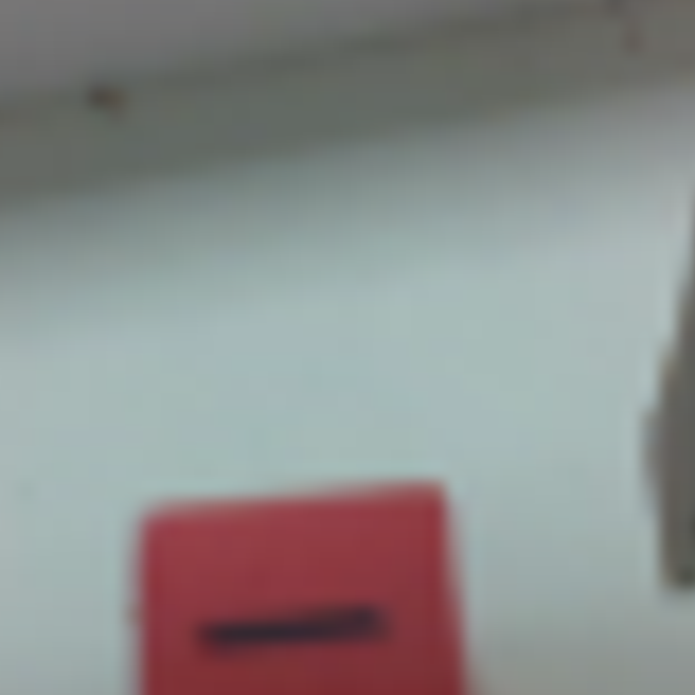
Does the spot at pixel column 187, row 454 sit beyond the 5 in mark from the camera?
yes
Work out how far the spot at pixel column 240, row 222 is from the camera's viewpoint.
0.274 m
